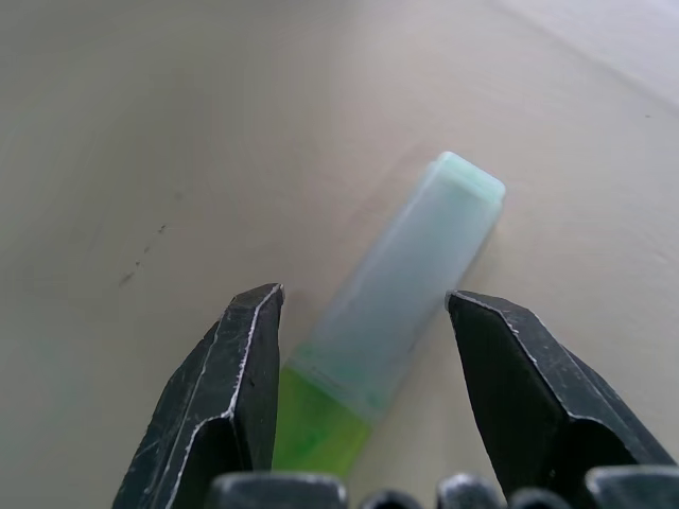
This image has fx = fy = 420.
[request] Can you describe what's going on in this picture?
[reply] Two dark gripper jaws with worn, scuffed edges reach in from the bottom of the view. Between and beyond them, a slim object that looks like a highlighter, with a pale translucent part and a bright yellow-green end, lies on a plain light surface. The surface has a few small dark marks on the left.
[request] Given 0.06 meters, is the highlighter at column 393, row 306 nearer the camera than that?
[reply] Nope.
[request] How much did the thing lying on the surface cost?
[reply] I can't tell its price from a photo.
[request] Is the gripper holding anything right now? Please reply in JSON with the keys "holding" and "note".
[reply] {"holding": null, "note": "The jaws are open on either side of a translucent and green object, which does not appear to be gripped."}
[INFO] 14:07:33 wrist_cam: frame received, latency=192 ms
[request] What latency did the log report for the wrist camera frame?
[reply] The log reported a latency of 192 ms.
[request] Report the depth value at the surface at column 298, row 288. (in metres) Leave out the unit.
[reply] 0.112
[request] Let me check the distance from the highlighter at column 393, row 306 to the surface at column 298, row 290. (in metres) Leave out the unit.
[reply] 0.026
